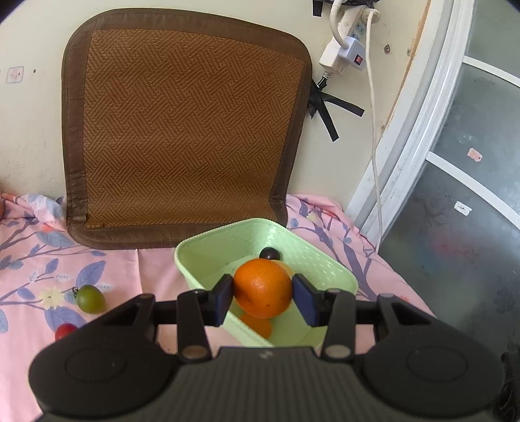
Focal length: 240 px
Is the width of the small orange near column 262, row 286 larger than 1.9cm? Yes
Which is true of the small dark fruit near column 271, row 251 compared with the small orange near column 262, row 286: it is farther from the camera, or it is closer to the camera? Farther
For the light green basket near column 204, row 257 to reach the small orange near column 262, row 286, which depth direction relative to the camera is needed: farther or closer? Closer
